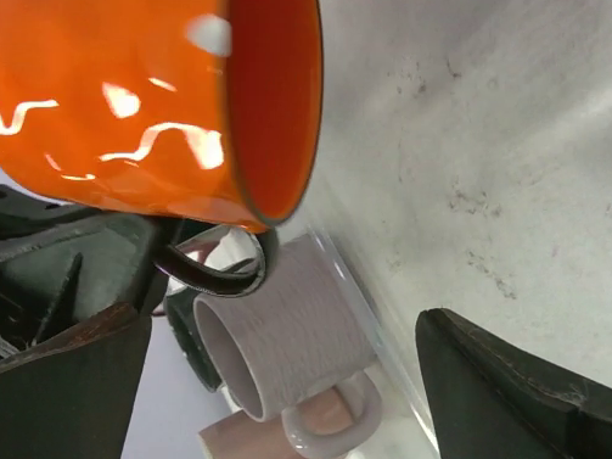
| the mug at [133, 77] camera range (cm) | 11.9 |
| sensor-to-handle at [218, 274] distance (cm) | 19.0 |
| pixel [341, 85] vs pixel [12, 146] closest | pixel [12, 146] |
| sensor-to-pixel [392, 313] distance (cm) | 31.5 |
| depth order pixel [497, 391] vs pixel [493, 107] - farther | pixel [493, 107] |
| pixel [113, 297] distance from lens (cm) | 19.7 |
